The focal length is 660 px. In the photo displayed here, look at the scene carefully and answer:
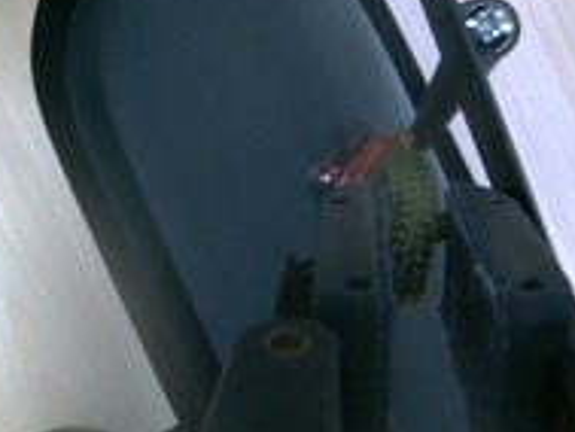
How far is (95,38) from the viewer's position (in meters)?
0.32

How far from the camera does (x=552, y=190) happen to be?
0.29 meters

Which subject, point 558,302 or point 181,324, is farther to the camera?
point 181,324

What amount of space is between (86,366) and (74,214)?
71 mm

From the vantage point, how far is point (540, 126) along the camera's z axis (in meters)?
0.29

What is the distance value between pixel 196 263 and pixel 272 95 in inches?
3.32

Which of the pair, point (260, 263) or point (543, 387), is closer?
point (543, 387)

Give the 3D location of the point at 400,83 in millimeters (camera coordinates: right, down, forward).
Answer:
(52, -60, 296)

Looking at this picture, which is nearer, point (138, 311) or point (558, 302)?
point (558, 302)

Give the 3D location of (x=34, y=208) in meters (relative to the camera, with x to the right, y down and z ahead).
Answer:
(-0.116, -0.004, 0.321)

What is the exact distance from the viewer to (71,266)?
0.32 metres

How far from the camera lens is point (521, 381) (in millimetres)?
74

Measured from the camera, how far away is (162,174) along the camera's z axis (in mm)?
312

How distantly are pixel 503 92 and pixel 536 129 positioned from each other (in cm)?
2.3

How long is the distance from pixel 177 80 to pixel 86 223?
78 mm

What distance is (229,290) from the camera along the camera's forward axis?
1.011 feet

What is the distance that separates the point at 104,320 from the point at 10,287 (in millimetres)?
47

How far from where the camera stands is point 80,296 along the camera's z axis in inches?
12.56

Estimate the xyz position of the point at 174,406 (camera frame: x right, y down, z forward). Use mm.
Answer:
(-50, 85, 306)

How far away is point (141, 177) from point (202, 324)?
7.3cm

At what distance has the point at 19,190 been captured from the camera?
32.2 cm
